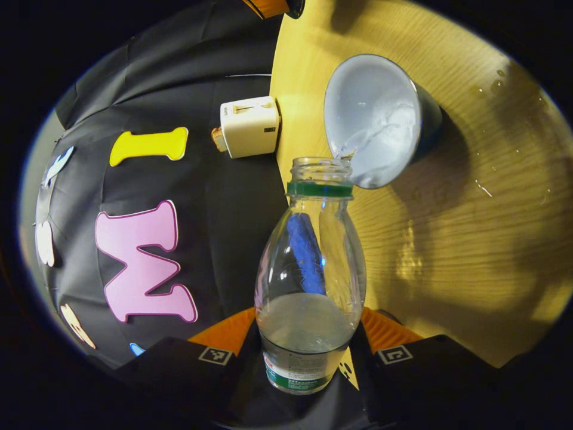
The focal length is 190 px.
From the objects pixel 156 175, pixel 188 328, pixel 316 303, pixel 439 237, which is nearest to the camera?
pixel 316 303

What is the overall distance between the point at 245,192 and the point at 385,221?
13.96 inches

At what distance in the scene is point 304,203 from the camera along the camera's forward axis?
0.079 metres

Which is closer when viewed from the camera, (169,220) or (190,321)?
(190,321)

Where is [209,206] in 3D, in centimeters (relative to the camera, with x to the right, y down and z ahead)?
(-17.9, -2.1, 41.6)

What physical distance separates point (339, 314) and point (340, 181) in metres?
0.069

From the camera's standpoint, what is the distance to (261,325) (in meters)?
0.086

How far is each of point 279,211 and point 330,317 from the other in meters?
0.389

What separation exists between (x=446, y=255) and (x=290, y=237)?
0.116 metres

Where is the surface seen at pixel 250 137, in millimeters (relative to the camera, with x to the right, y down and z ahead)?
(-88, -207, 411)

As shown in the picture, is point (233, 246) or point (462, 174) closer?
point (462, 174)

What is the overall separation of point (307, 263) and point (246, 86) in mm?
798

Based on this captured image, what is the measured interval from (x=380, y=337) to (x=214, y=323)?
0.382 m

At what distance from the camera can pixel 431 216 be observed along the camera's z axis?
0.356ft

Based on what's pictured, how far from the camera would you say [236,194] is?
0.443 m

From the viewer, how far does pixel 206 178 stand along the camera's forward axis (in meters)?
0.438

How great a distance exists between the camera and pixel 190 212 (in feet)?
1.313

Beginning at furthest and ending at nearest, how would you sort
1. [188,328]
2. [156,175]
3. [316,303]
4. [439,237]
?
1. [156,175]
2. [188,328]
3. [439,237]
4. [316,303]

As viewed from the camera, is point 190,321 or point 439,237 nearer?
point 439,237

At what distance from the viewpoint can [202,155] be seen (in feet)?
1.498

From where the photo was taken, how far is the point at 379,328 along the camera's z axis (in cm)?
7.7

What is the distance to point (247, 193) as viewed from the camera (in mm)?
451

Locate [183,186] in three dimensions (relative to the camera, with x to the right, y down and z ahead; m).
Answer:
(-0.256, -0.079, 0.416)
